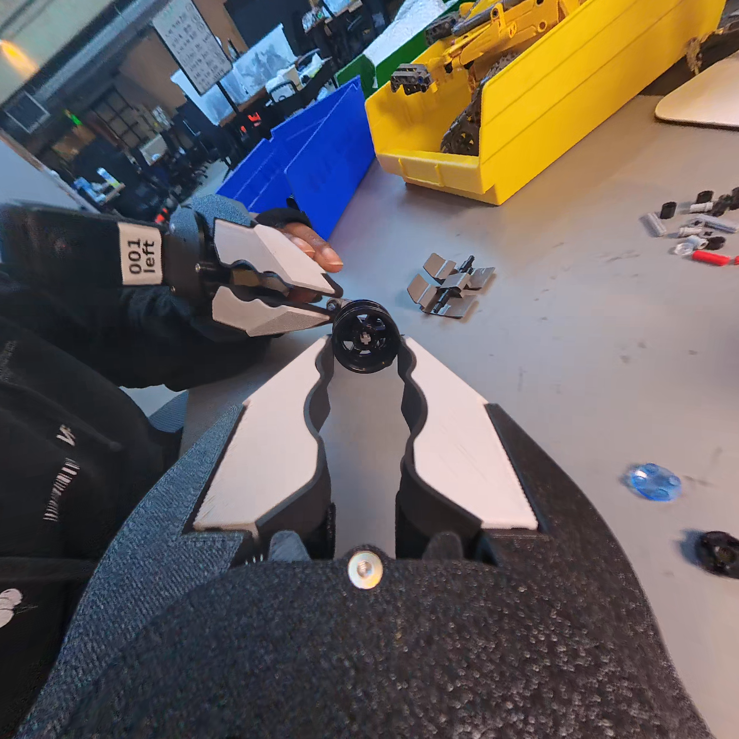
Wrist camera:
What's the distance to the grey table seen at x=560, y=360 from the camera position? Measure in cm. ~19.3 cm
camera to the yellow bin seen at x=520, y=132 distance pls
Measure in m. ~0.264 m
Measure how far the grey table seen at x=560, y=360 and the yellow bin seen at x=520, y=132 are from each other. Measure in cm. ~20.9 cm
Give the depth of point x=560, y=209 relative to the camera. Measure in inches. ~10.5 in
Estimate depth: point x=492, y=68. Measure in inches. ~11.6 in
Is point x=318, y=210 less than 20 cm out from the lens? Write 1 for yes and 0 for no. 0
